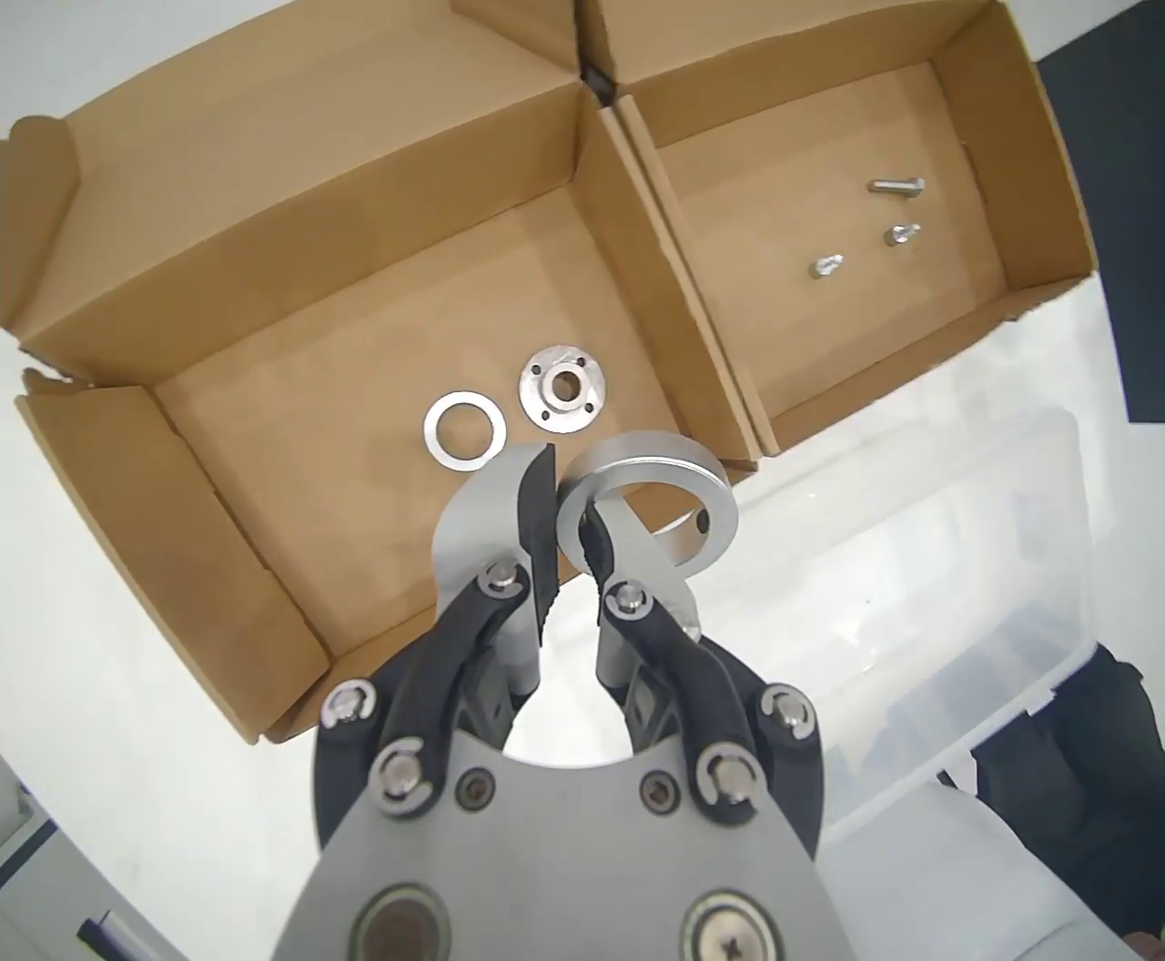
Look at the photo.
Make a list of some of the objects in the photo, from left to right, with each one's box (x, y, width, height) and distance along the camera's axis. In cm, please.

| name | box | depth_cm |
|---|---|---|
| brown cardboard box | [0, 0, 760, 740] | 21.6 |
| silver metal bolt | [320, 679, 56, 51] | 7.2 |
| silver metal bolt | [381, 752, 41, 47] | 5.7 |
| silver metal bolt | [486, 561, 31, 30] | 9.0 |
| brown cardboard box | [579, 0, 516, 453] | 30.9 |
| silver metal bolt | [615, 583, 31, 31] | 9.0 |
| clear plastic container | [690, 410, 406, 431] | 36.8 |
| silver metal bolt | [695, 907, 74, 54] | 4.6 |
| silver metal bolt | [712, 757, 43, 48] | 5.8 |
| silver metal bolt | [760, 684, 56, 57] | 7.4 |
| silver metal bolt | [809, 254, 36, 25] | 30.1 |
| silver metal bolt | [867, 177, 59, 20] | 30.6 |
| silver metal bolt | [884, 223, 37, 24] | 31.0 |

